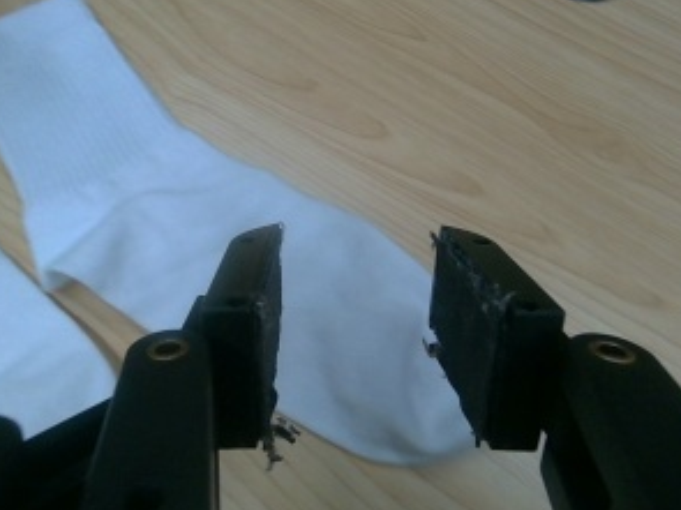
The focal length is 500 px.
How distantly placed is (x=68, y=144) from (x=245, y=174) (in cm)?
8.0

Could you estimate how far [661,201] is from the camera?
0.234 metres

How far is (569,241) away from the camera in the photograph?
220 mm

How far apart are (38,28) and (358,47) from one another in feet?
0.526

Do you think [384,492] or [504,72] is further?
[504,72]

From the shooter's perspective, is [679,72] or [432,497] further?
[679,72]

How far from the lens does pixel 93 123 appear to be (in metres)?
0.218

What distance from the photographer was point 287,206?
8.34 inches

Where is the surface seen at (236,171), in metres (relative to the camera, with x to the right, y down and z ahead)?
(-0.046, -0.036, 0.216)

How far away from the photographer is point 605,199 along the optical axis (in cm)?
23.1

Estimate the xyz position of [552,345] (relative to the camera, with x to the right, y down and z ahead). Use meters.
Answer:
(0.030, 0.013, 0.074)

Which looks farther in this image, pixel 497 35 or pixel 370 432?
pixel 497 35

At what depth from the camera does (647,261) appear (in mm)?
221

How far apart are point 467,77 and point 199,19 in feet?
0.455

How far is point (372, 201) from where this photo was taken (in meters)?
0.218

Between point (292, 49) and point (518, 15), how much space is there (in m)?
0.125

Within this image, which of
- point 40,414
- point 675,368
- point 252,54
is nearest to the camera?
point 40,414

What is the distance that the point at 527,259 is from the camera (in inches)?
8.46

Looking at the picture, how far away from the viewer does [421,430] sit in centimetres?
18.3

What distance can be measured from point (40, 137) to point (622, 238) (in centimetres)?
25.9

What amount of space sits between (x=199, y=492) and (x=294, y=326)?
5.65 inches

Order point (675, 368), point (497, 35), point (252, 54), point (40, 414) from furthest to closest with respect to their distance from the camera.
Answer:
point (497, 35) > point (252, 54) > point (675, 368) > point (40, 414)

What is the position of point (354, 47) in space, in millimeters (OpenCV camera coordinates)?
(7, -105, 252)
